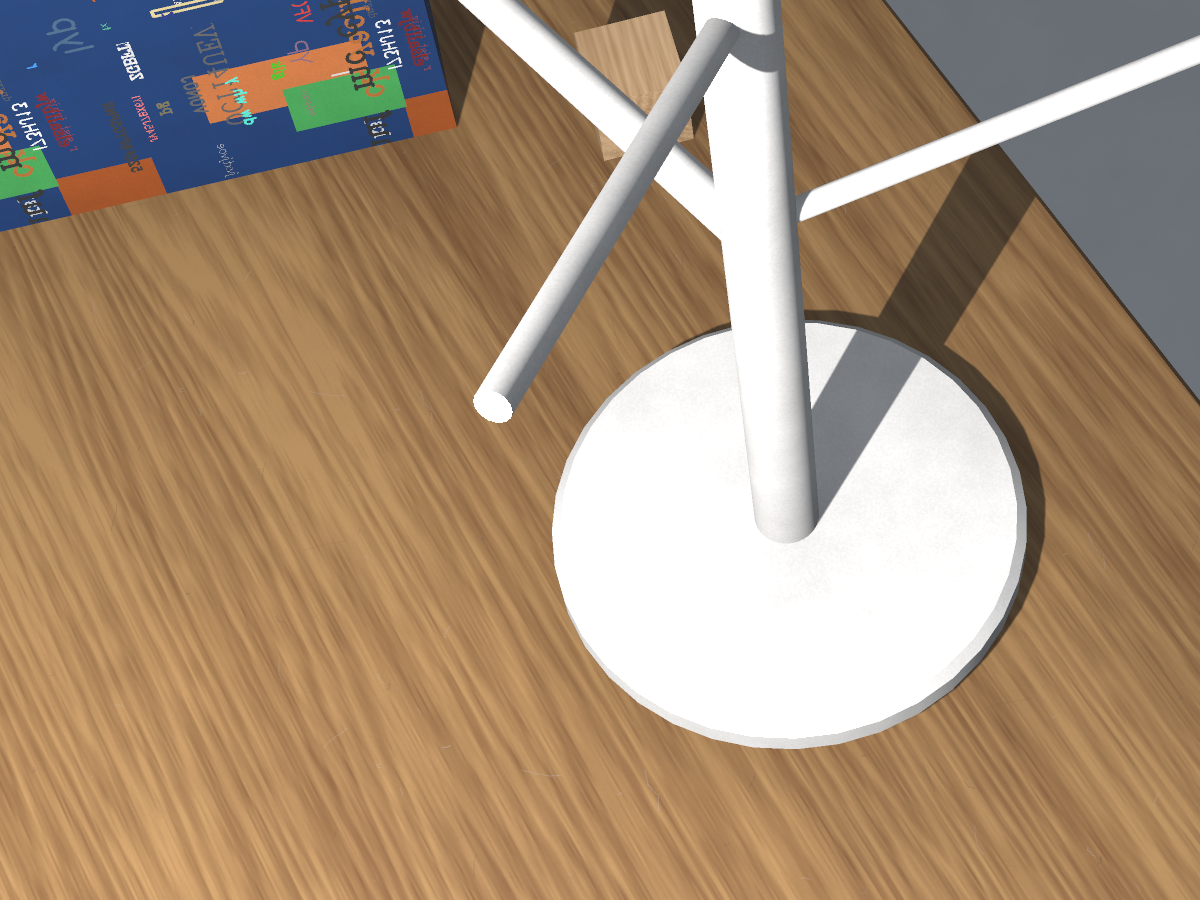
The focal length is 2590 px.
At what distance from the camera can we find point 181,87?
2.803 feet

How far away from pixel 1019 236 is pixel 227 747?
0.31m

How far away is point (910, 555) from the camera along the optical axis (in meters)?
0.79

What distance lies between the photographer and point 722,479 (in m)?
0.81

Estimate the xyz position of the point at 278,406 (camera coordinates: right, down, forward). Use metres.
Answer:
(-0.106, -0.014, 0.853)

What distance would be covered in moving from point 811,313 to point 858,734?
0.502 ft

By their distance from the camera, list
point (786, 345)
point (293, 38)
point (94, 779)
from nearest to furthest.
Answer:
point (786, 345) < point (94, 779) < point (293, 38)

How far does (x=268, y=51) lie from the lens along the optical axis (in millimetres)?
848

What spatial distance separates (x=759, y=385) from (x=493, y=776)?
0.506 feet

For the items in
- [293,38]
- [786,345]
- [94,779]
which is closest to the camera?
[786,345]

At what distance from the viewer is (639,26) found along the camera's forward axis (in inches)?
34.44

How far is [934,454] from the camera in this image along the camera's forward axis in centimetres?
80.1

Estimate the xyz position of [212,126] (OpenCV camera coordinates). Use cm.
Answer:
(-13.1, -10.9, 87.4)

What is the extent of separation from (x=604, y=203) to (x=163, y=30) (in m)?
0.34

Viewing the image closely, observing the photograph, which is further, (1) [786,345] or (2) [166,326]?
(2) [166,326]

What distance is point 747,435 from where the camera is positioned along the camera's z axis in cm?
74.5

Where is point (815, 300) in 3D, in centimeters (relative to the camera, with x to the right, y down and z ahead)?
(7.1, -4.9, 85.0)

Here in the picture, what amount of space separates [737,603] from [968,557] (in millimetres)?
71

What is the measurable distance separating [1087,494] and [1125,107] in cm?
117.2

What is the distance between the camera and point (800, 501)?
2.529ft

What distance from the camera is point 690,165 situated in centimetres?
67.7
